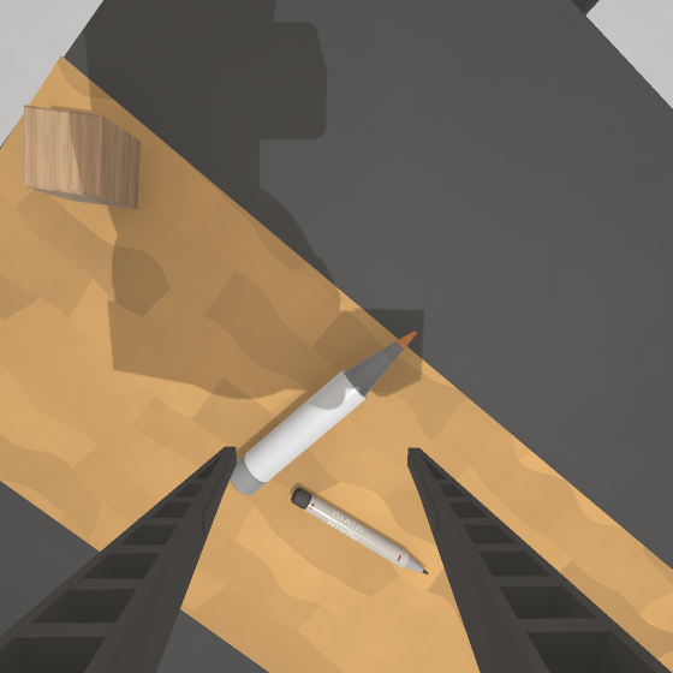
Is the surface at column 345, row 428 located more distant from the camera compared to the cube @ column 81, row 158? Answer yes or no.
yes

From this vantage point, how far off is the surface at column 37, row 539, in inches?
8.7

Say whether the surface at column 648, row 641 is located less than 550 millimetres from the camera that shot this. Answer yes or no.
yes

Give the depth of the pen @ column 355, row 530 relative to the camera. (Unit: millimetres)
208

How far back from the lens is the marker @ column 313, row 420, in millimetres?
188

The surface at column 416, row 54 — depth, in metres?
0.180

